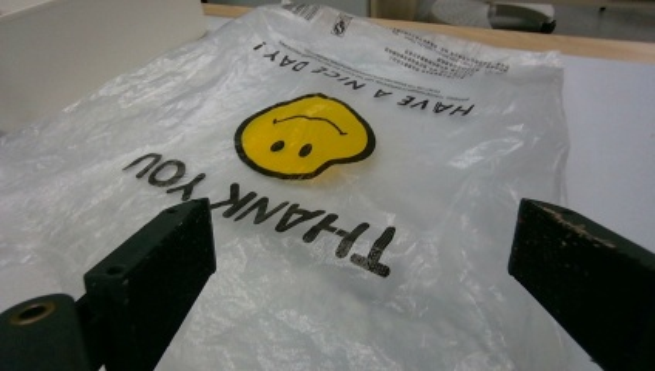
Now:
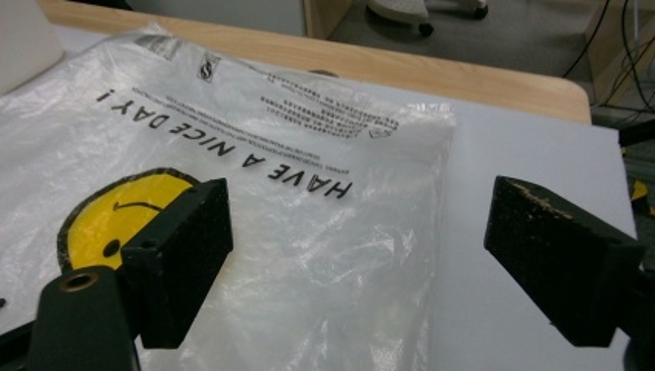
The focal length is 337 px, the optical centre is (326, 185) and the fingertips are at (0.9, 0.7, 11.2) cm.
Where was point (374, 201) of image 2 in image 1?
[495, 116]
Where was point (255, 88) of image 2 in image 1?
[381, 41]
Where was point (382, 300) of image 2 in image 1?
[515, 174]
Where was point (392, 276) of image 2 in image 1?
[521, 160]
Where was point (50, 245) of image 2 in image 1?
[229, 142]
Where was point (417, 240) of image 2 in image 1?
[541, 137]
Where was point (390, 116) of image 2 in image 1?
[500, 61]
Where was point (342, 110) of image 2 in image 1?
[455, 58]
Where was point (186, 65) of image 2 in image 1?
[322, 24]
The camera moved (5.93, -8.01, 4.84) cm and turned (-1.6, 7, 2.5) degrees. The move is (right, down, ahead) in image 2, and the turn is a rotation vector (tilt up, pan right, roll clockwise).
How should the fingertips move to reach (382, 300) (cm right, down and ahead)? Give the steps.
Same point in image 1: (515, 174)
Lens distortion: small
Corrected for the turn = (515, 174) rotated by (1.6, -7, -2.5) degrees = (464, 159)
Parallax in y = 159 - 300 = -141 px
Pixels from centre = 159 - 185 = -26 px
Depth = (focal length * move down - pixels from centre * move ahead) / parallax = (337 * (-8.01) - (-26) * 4.84) / (-141) = (-2699.37 - (-125.84)) / (-141) = -2573.53 / (-141) = 18.3 cm
Right of the camera = (x - centre x) * depth / focal length = (382 - 326) * 18.3 / 337 = 3.0 cm
Down from the camera = (y - centre y) * depth / focal length = (300 - 185) * 18.3 / 337 = 6.2 cm
Offset = (right, down, depth) - fingertips = (3.0, 6.2, 18.3) - (0.9, 0.7, 11.2) = (2.1, 5.5, 7.1) cm
Is that point where the fingertips would close? no
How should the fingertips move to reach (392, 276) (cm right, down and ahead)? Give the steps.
Same point in image 1: (521, 160)
Lens distortion: small
Corrected for the turn = (521, 160) rotated by (1.6, -7, -2.5) degrees = (469, 145)
Parallax in y = 145 - 276 = -131 px
Pixels from centre = 145 - 185 = -40 px
Depth = (focal length * move down - pixels from centre * move ahead) / parallax = (337 * (-8.01) - (-40) * 4.84) / (-131) = (-2699.37 - (-193.6)) / (-131) = -2505.77 / (-131) = 19.1 cm
Right of the camera = (x - centre x) * depth / focal length = (392 - 326) * 19.1 / 337 = 3.7 cm
Down from the camera = (y - centre y) * depth / focal length = (276 - 185) * 19.1 / 337 = 5.2 cm
Offset = (right, down, depth) - fingertips = (3.7, 5.2, 19.1) - (0.9, 0.7, 11.2) = (2.8, 4.5, 7.9) cm
Is that point where the fingertips would close? no
